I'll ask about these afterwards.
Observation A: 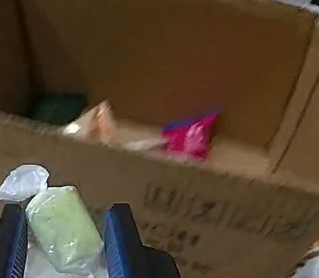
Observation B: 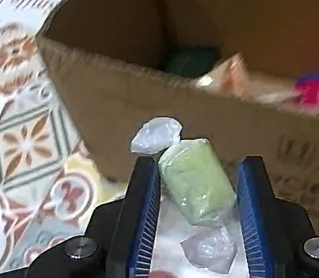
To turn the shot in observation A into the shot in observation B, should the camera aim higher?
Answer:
no
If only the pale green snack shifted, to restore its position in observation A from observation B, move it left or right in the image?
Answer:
left
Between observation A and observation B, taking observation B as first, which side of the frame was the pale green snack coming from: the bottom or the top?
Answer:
the top
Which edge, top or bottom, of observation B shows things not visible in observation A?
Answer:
bottom
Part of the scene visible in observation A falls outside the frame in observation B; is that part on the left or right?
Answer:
right
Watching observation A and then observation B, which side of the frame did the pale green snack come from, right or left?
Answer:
left
